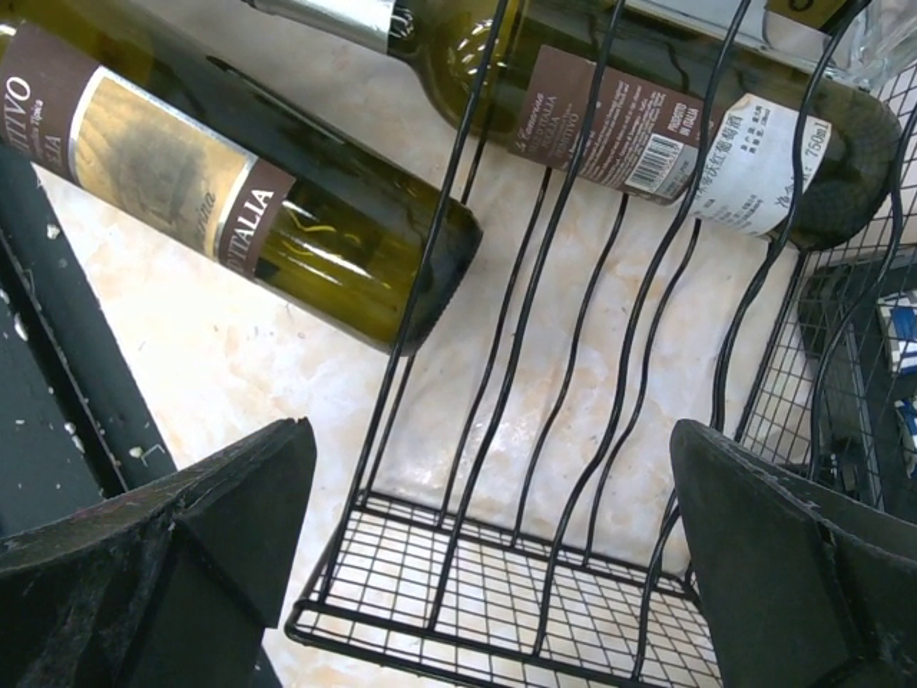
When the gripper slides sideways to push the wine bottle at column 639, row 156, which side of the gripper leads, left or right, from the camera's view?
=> Right
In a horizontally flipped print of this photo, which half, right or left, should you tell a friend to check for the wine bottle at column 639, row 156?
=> Left
